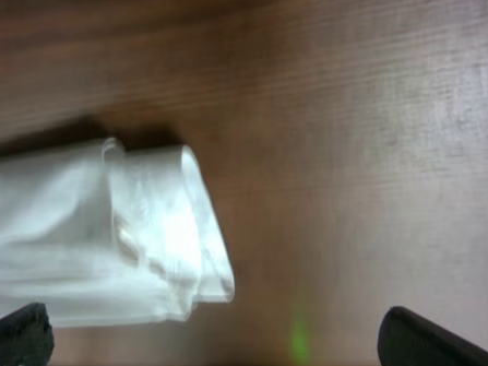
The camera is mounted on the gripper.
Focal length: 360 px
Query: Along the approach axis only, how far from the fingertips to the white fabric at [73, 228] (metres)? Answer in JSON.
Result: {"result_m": 0.054}
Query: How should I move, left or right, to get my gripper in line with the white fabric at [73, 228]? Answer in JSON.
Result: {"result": "left"}
